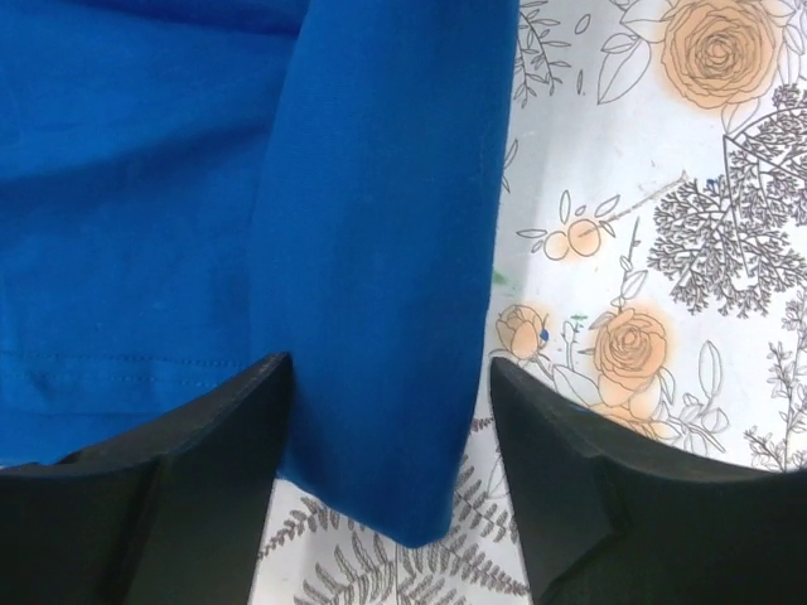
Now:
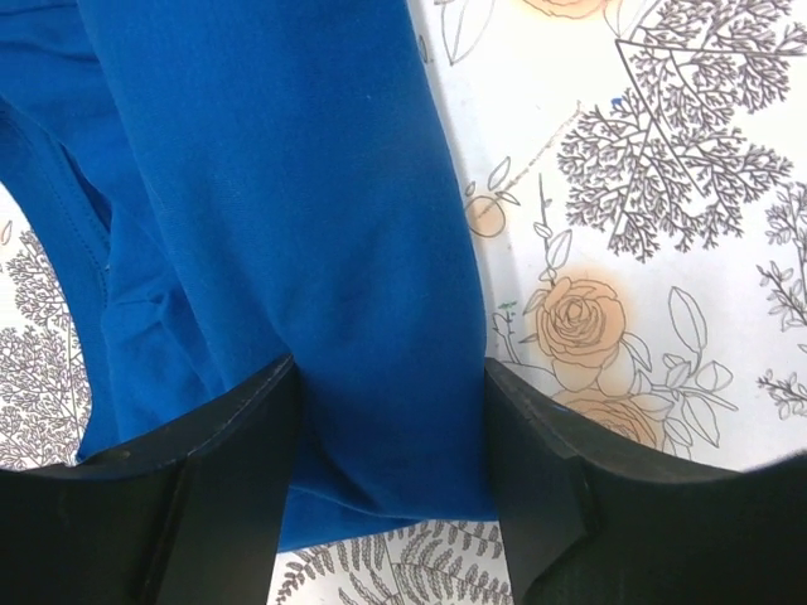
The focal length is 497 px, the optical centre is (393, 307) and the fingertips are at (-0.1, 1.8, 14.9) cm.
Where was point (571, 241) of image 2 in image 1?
[645, 280]
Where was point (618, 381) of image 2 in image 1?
[645, 406]
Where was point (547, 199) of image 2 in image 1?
[637, 240]
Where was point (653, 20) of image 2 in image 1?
[754, 132]
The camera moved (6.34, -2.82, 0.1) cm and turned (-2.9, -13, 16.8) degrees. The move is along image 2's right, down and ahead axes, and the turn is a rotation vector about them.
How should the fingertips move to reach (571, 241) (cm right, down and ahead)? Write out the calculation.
Same point in image 1: (645, 280)
Lens distortion: small
Without the rotation = (645, 280) rotated by (2.9, 13, -16.8) degrees = (782, 146)
Disparity in x = 782 - 571 = 211 px
Pixels from centre = 782 - 393 = 389 px
Depth = (focal length * move right - pixels from centre * move ahead) / disparity = (497 * 6.34 - 389 * 0.1) / 211 = (3150.98 - 38.9) / 211 = 3112.08 / 211 = 14.7 cm
Right of the camera = (x - centre x) * depth / focal length = (571 - 393) * 14.7 / 497 = 5.3 cm
Down from the camera = (y - centre y) * depth / focal length = (241 - 307) * 14.7 / 497 = -2.0 cm
From the fingertips = (right, down, depth) - fingertips = (5.3, -2.0, 14.7) - (-0.1, 1.8, 14.9) = (5.4, -3.8, -0.2) cm
If I closed now, would that point be between the fingertips? no
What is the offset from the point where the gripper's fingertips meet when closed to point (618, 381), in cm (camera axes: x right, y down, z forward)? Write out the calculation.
Same point in image 1: (645, 406)
Lens distortion: small
Without the rotation = (645, 406) rotated by (2.9, 13, -16.8) degrees = (823, 287)
Disparity in x = 823 - 618 = 205 px
Pixels from centre = 823 - 393 = 430 px
Depth = (focal length * move right - pixels from centre * move ahead) / disparity = (497 * 6.34 - 430 * 0.1) / 205 = (3150.98 - 43) / 205 = 3107.98 / 205 = 15.2 cm
Right of the camera = (x - centre x) * depth / focal length = (618 - 393) * 15.2 / 497 = 6.9 cm
Down from the camera = (y - centre y) * depth / focal length = (381 - 307) * 15.2 / 497 = 2.3 cm
From the fingertips = (right, down, depth) - fingertips = (6.9, 2.3, 15.2) - (-0.1, 1.8, 14.9) = (7.0, 0.5, 0.3) cm
If I closed now, would that point be between the fingertips? no
